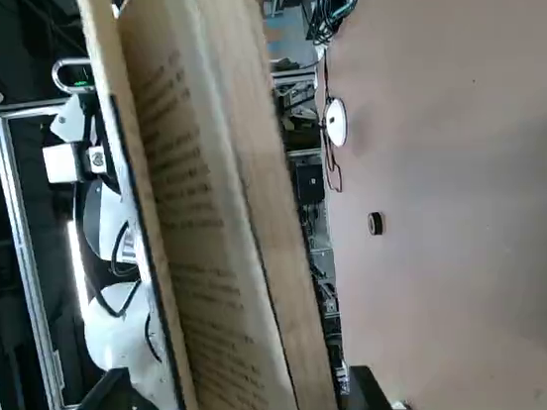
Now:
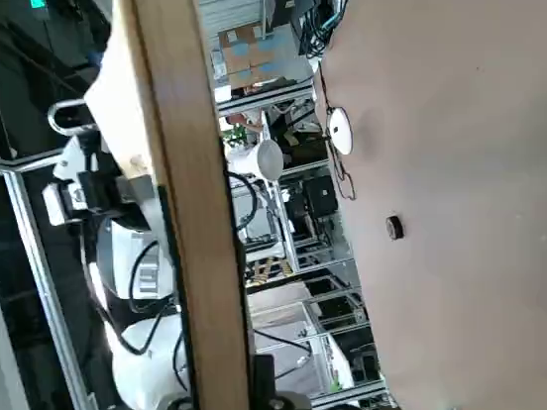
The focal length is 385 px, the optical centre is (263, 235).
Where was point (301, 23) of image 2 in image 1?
[313, 7]
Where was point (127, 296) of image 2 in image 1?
[109, 258]
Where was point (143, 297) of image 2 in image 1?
[125, 261]
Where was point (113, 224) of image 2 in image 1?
[103, 186]
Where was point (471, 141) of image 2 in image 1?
[457, 149]
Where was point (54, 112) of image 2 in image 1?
[58, 68]
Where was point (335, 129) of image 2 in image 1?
[331, 119]
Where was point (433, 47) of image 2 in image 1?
[436, 52]
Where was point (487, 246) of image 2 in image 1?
[457, 251]
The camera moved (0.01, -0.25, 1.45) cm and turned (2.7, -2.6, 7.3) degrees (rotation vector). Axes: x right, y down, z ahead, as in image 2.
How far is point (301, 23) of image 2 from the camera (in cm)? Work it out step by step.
In image 1: (313, 7)
Lens distortion: small
With the camera's turn undone = (313, 7) rotated by (-2.7, 2.6, -7.3) degrees = (302, 24)
Parallax in x = 302 - 301 = 1 px, too small to triangulate
Estimated depth: about 113.6 cm
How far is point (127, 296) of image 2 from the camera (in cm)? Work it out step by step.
In image 1: (109, 258)
Lens distortion: small
With the camera's turn undone = (109, 258) rotated by (-2.7, 2.6, -7.3) degrees = (133, 294)
Parallax in x = 133 - 127 = 6 px, too small to triangulate
Estimated depth: about 45.2 cm
